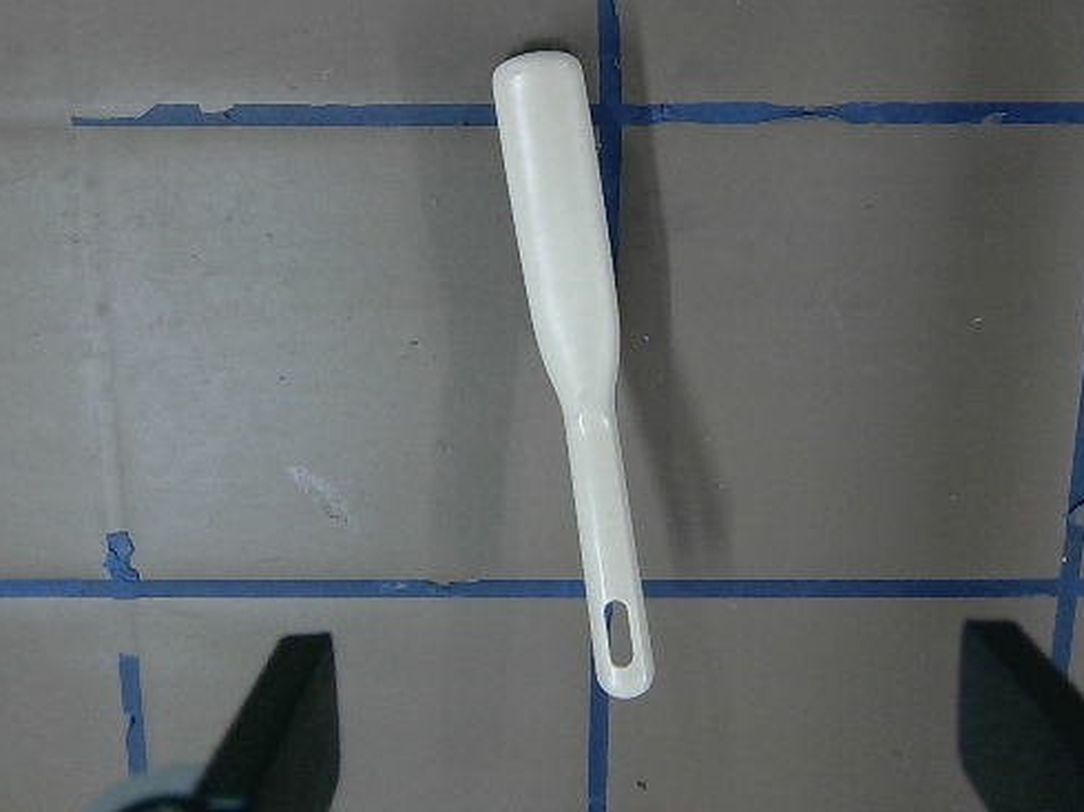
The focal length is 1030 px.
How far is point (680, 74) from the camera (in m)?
0.473
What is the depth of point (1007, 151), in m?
0.480
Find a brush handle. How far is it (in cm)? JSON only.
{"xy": [543, 102], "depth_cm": 43.5}
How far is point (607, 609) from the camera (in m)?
0.450
